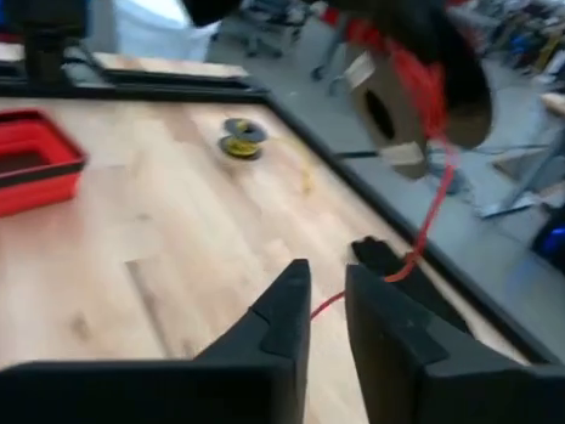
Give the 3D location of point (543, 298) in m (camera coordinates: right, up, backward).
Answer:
(1.300, -0.429, -1.916)

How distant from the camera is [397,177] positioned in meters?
2.478

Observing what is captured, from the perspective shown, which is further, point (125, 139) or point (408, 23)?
point (125, 139)

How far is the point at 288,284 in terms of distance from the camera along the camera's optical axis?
8.8 centimetres

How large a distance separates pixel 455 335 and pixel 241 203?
0.448 metres

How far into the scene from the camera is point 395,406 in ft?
0.227

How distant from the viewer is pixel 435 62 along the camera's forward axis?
16.4cm

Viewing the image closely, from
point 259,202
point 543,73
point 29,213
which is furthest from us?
point 543,73

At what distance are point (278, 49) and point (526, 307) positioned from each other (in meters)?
2.984

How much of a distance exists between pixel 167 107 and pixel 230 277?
363 millimetres

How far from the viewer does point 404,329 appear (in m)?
0.068

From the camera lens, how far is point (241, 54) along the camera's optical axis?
345.3 cm

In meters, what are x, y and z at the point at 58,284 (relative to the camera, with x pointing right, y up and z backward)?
(-0.190, -0.062, -0.339)

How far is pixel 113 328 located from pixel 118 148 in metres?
0.273

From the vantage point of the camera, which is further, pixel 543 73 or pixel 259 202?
pixel 543 73

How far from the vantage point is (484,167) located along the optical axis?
3.098 meters

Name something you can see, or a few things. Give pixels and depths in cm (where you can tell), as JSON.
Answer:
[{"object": "small yellow-and-black reel", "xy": [243, 140], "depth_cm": 57.6}, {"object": "red cord", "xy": [430, 218]}]

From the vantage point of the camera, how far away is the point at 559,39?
4530 mm
